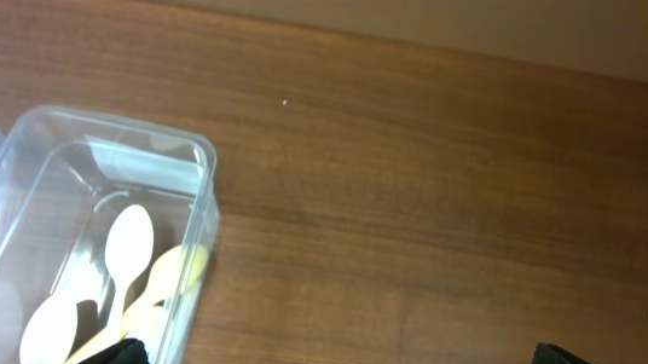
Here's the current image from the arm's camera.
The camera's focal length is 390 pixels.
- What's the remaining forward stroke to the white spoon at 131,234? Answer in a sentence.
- For the fingertips to be even with the white spoon at 131,234, the arm must advance 0.209 meters.
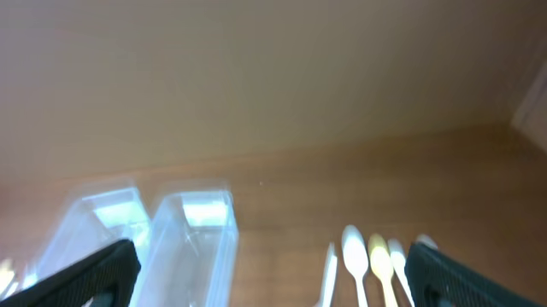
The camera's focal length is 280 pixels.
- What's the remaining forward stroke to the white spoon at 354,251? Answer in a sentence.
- For the fingertips to be even with the white spoon at 354,251, the arm must advance 0.286 meters.
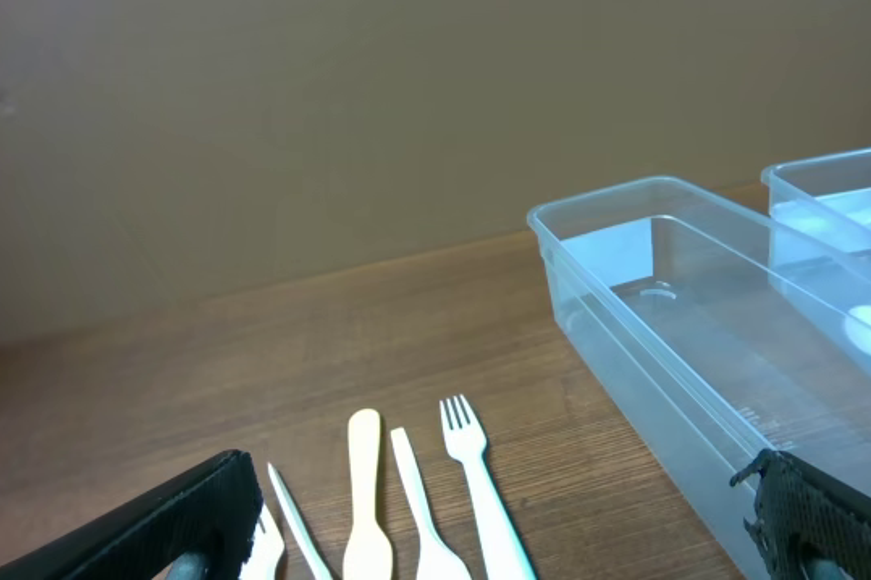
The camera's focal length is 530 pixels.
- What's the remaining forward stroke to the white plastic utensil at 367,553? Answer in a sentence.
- For the fingertips to be even with the white plastic utensil at 367,553, the arm must advance 0.121 meters.
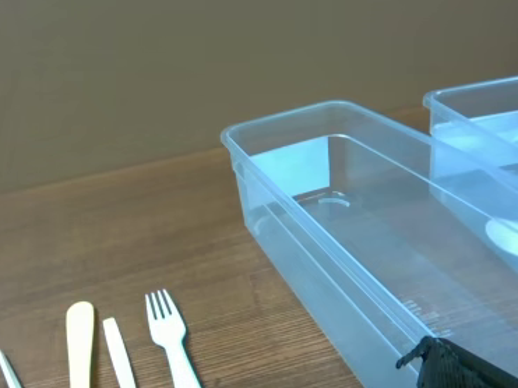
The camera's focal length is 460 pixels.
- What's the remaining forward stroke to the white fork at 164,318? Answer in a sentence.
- For the fingertips to be even with the white fork at 164,318, the arm must advance 0.210 meters.
